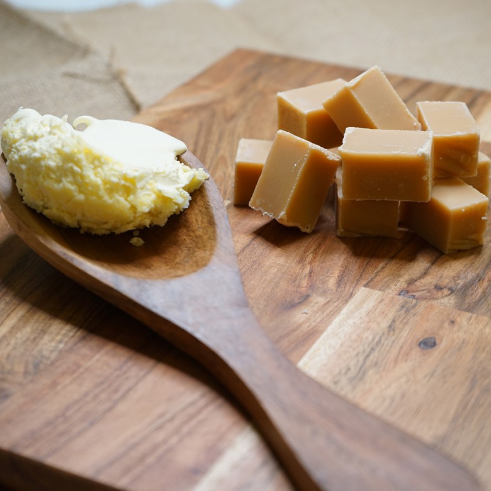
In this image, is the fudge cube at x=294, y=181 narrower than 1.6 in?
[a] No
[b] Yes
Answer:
[b]
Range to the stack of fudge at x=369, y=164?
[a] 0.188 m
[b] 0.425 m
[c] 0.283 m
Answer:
[c]
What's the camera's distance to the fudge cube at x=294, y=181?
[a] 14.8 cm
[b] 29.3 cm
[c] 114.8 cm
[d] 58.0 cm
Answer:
[b]
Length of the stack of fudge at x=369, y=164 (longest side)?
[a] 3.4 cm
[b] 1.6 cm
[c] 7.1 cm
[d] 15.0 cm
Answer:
[c]
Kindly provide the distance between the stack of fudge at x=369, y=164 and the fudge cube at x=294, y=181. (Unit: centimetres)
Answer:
2.2 cm.
